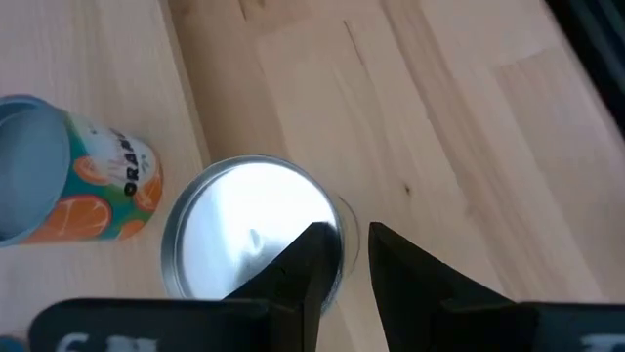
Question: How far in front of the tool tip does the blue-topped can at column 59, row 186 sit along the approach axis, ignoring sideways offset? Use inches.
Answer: Approximately 0.7 inches.

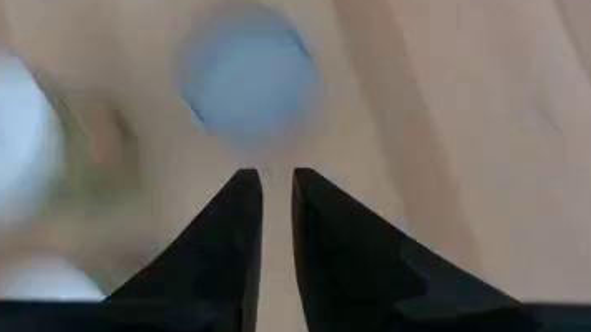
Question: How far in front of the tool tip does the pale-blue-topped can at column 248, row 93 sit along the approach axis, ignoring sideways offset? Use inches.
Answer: Approximately 5.6 inches.

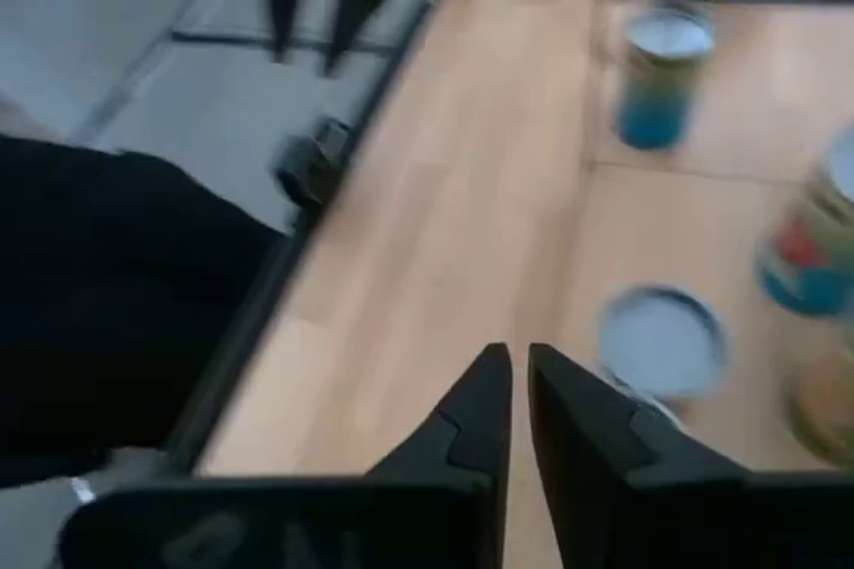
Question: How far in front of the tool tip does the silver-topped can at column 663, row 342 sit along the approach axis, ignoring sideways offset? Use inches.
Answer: Approximately 5.9 inches.

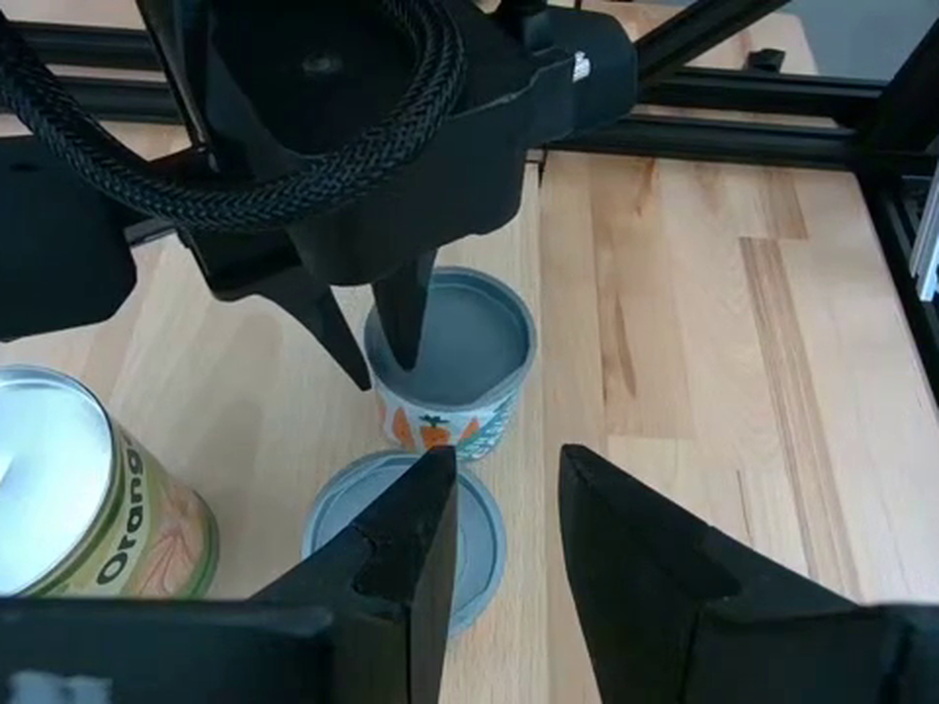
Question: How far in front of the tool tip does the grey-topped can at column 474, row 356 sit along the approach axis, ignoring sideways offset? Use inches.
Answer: Approximately 5.3 inches.

